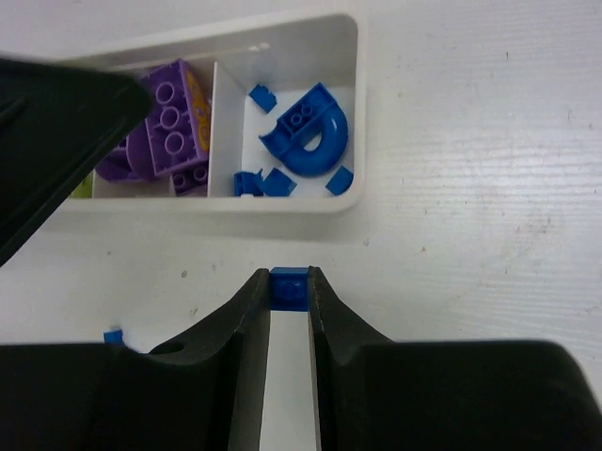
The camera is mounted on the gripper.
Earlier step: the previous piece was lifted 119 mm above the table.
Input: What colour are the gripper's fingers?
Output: The gripper's fingers are black.
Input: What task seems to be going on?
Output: The gripper seems to be sorting small toy bricks by colour into a divided tray.
Input: Find the distance between the blue brick at pixel column 289, row 290 and the point at column 291, row 368. Round it.
Output: Straight line: 11 cm.
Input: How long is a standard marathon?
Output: A standard marathon is about 42.2 kilometres long.
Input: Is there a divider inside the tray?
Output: Yes, there is.
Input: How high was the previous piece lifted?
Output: 119 mm
Input: Tell me the distance from the camera to the blue brick at pixel column 289, row 290. Round it.
Output: I'd say 14 cm.
